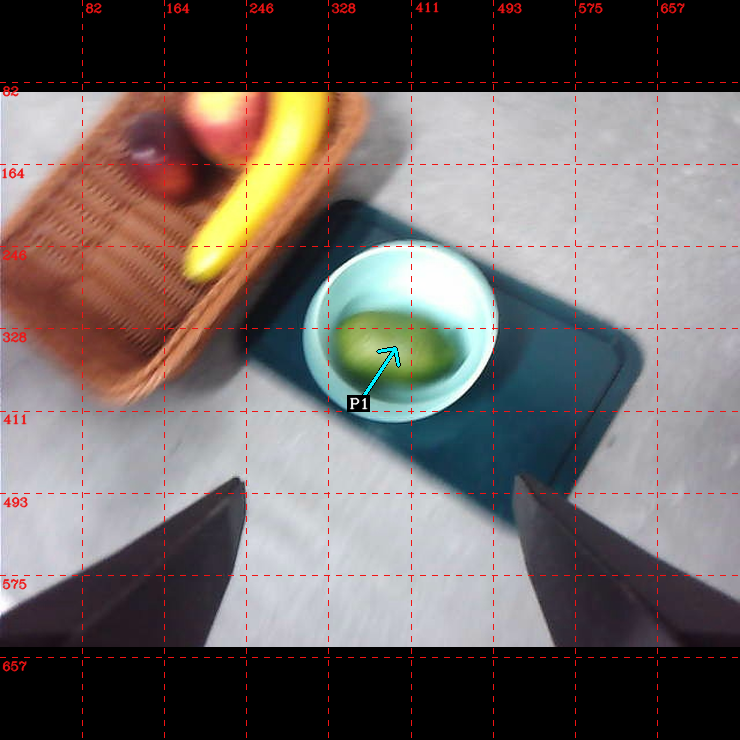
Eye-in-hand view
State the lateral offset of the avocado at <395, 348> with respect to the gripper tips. Right by 0.9 cm.
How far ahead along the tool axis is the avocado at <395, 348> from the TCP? Approximately 21.0 cm.
